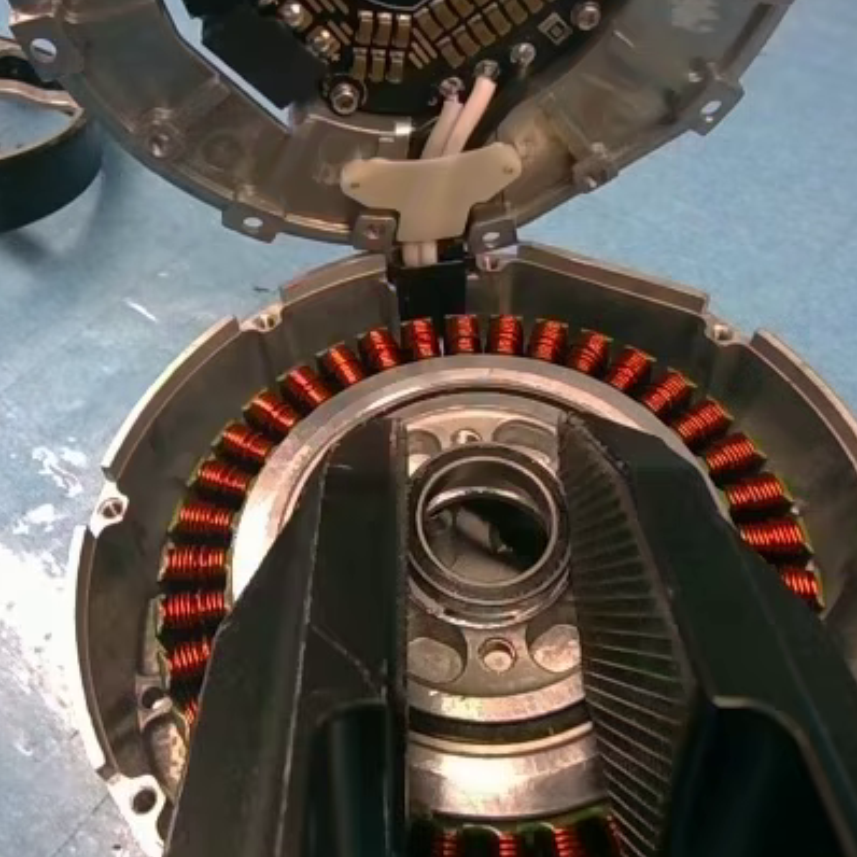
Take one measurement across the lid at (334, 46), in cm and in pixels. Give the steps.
True span ≈ 9.0 cm
Opposite edges: (26, 46), (761, 46)
Span in the image = 761 − 26 = 735 px
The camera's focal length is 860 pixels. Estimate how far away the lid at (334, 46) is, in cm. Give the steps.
Depth = focal length × true span ÷ span in the image = 860 × 9.0 ÷ 735 = 10.5 cm
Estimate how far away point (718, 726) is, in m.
0.060
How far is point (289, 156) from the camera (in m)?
0.116
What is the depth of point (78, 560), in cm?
10.0
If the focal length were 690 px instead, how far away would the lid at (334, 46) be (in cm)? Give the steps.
Depth = focal length × true span ÷ span in the image = 690 × 9.0 ÷ 735 = 8.4 cm
